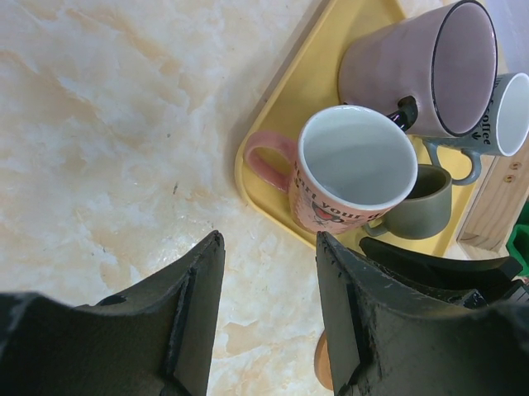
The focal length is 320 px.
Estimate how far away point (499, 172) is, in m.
0.445
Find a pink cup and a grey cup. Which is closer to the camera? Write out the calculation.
Pink cup: pixel (353, 158), depth ≈ 22.8 cm
Grey cup: pixel (421, 216), depth ≈ 27.1 cm
Depths: 22.8 < 27.1
Closer to the camera: pink cup
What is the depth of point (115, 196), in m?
0.190
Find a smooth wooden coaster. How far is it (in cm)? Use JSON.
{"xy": [322, 365], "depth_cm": 31.3}
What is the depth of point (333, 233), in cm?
21.9
